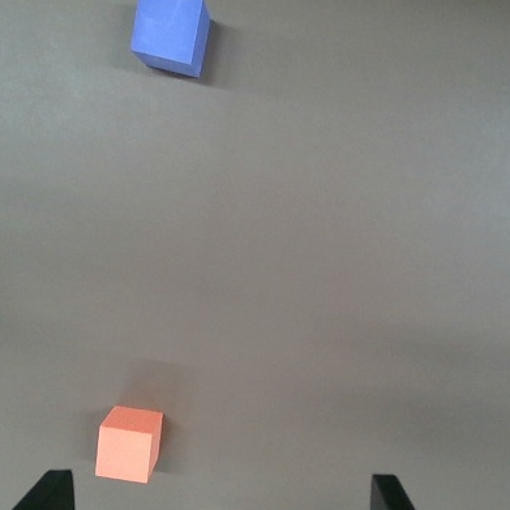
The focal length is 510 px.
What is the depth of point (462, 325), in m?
0.592
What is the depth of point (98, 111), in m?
0.546
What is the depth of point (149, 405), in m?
0.619
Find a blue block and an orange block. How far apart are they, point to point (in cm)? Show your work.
Blue block: pixel (171, 29), depth ≈ 47.4 cm
Orange block: pixel (131, 431), depth ≈ 56.6 cm
Difference in the image plane ≈ 40.8 cm
Depth difference = 56.6 − 47.4 = 9.2 cm
Total distance = √(difference in the image plane² + depth difference²) = √(40.8² + 9.2²) = 41.8 cm
